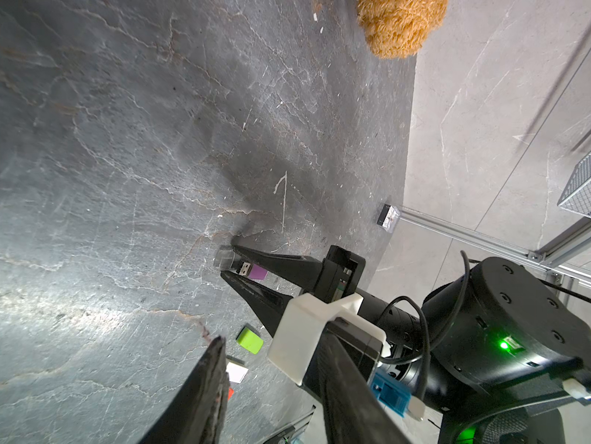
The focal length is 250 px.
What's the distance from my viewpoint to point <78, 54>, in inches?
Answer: Roughly 3.7 inches from the viewpoint.
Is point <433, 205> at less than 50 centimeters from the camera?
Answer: No
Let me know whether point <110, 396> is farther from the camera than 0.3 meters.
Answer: No
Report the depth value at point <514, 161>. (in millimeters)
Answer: Around 613 millimeters.
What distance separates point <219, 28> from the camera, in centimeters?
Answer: Close to 14.1 centimeters.
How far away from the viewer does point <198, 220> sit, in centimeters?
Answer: Estimated at 17.7 centimeters.
